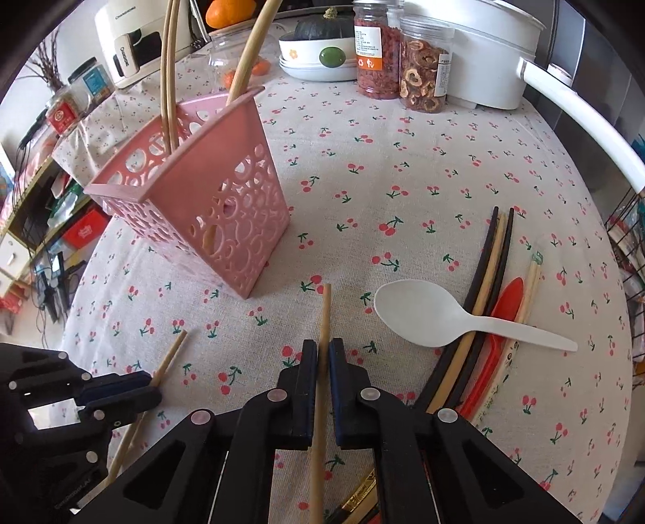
**Question:** Work out how far the spot at 508,165 is from the camera's viewpoint. Report lengths in cm.
**Answer:** 18.1

**Question:** Is the spot at 344,244 less than 38 centimetres out from the lens? Reply YES or NO.
**Answer:** YES.

**Question:** What is the direct line distance between the spot at 367,325 and the spot at 508,165? Report lengths in cm.
**Answer:** 22.4

**Question:** How far is the spot at 309,288 from me, looking through this camera? Report lengths in cm.
**Answer:** 15.0

**Question:** Please report the distance between the lens and the spot at 405,358. Report lengths in cm.
**Answer:** 12.6

